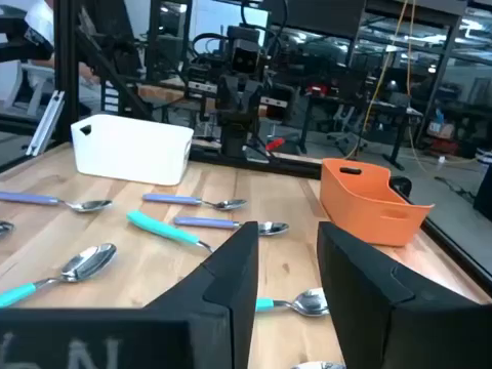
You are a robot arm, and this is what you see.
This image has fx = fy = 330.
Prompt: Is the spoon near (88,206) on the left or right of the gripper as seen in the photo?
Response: Left, as far as I can tell.

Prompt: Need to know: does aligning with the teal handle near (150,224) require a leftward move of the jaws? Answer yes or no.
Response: Yes

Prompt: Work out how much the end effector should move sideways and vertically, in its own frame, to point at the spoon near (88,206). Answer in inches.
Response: The alignment correction needed for the spoon near (88,206) in gripper coordinates is 9.4 in left and 5.0 in down.

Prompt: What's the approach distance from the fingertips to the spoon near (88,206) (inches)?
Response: Roughly 11.8 in ahead of the tips.

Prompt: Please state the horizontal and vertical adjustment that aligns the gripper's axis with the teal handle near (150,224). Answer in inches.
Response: Move the gripper 5.9 in left and 5.4 in down.

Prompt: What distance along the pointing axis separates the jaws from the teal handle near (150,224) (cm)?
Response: Around 26.8 cm forward.

